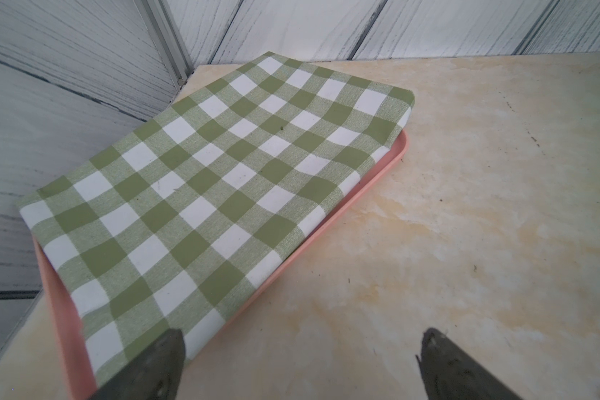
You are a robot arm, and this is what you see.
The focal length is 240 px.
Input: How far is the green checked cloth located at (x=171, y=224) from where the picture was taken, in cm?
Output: From the lens, the green checked cloth located at (x=171, y=224) is about 18.8 centimetres away.
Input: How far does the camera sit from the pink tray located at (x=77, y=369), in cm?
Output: The range from the camera to the pink tray located at (x=77, y=369) is 13.7 centimetres.
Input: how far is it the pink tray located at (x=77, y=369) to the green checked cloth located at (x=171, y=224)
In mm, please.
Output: Between the pink tray located at (x=77, y=369) and the green checked cloth located at (x=171, y=224), the distance is 93 millimetres.
